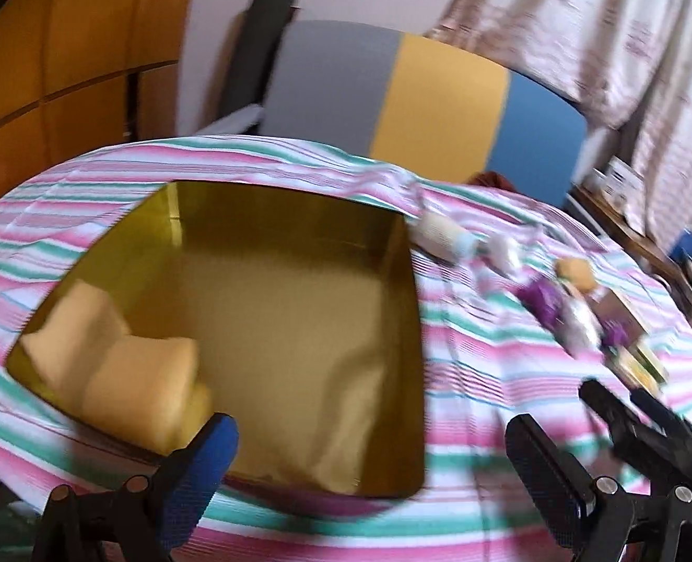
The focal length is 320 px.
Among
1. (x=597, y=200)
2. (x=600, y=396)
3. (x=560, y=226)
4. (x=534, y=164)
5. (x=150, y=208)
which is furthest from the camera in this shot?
(x=597, y=200)

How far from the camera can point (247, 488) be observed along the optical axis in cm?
11.4

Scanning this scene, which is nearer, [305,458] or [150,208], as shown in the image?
[305,458]

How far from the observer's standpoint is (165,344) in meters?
0.170

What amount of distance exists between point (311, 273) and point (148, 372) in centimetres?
18.1

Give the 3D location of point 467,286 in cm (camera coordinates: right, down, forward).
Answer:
(13.2, 0.4, 33.2)

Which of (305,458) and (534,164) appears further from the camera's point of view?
(534,164)

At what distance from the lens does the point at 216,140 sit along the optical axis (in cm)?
50.2

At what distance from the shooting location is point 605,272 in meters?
0.514

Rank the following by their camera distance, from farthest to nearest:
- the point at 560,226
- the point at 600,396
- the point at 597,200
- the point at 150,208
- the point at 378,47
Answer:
1. the point at 597,200
2. the point at 378,47
3. the point at 560,226
4. the point at 150,208
5. the point at 600,396

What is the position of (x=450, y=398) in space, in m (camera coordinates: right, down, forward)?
(0.077, 0.085, 0.214)

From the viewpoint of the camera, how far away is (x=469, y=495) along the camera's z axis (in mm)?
160

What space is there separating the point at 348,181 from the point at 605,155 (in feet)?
4.810

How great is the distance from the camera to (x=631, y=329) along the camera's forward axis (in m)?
0.323

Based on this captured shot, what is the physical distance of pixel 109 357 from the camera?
15.0cm

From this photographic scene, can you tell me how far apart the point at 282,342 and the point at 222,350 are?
47 millimetres

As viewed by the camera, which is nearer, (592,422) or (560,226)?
(592,422)

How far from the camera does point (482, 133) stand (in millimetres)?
906

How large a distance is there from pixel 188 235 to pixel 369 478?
0.299 m

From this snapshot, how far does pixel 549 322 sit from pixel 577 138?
40.72 inches

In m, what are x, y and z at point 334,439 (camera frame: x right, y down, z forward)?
(-0.009, 0.100, 0.186)

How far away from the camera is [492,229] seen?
478 millimetres

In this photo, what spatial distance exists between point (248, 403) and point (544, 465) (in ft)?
0.582
